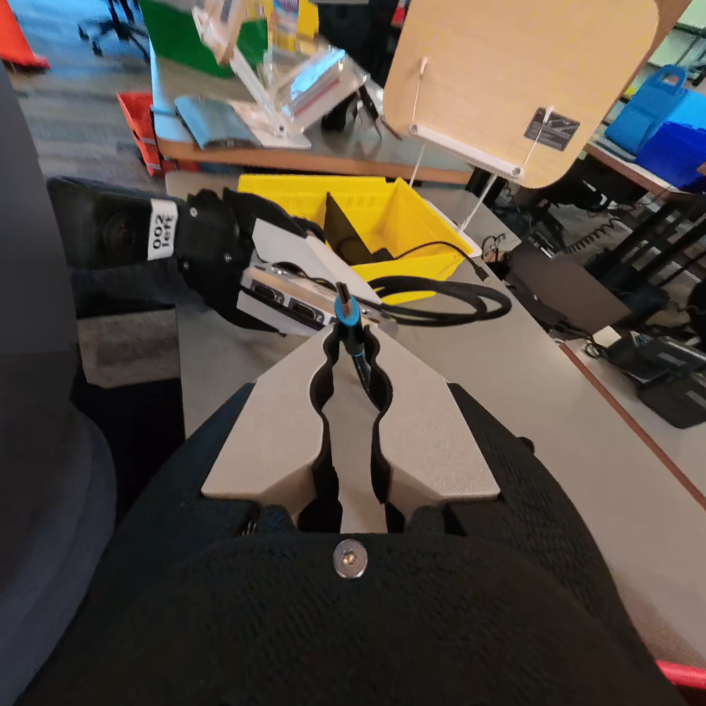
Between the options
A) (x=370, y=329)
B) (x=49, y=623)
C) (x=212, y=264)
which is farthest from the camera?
(x=49, y=623)

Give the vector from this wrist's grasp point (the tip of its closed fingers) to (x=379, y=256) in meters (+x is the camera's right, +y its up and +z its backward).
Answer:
(0.045, 0.147, -0.337)

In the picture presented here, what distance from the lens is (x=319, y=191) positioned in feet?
1.54

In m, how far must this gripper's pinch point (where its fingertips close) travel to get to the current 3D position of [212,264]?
0.14

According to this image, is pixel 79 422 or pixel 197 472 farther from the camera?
pixel 79 422

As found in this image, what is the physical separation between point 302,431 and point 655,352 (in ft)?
2.02

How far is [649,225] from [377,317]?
7.116 ft

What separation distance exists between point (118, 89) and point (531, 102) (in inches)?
133.11

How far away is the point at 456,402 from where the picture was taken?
0.09 metres

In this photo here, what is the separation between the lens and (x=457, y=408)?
0.281ft

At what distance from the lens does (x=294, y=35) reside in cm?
102.9

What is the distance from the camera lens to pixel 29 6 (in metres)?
3.04

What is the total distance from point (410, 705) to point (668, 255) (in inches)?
87.39

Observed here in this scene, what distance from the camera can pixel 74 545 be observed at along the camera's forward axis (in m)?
0.27

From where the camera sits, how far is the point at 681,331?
74.62 inches

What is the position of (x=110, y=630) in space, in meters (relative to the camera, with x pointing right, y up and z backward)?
(-0.036, -0.041, -0.044)

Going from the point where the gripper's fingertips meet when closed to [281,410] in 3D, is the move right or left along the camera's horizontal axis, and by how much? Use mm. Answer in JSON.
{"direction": "left", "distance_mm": 20}

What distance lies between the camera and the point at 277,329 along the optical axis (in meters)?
0.22

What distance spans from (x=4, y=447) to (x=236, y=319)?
176 millimetres

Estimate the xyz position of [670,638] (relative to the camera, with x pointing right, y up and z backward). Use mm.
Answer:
(305, -274, -284)

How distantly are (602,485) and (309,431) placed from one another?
1.506 ft

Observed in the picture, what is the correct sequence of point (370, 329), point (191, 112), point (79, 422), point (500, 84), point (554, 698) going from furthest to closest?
point (191, 112) > point (500, 84) > point (79, 422) > point (370, 329) > point (554, 698)

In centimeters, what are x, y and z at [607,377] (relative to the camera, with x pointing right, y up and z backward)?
(42.6, -4.0, -49.7)

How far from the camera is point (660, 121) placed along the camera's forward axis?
1.43 metres

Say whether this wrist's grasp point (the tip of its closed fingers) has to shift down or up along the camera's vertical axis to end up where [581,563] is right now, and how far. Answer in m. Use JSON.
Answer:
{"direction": "down", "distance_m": 0.051}

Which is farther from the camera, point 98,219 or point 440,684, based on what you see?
point 98,219

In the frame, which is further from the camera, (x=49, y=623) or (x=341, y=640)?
(x=49, y=623)
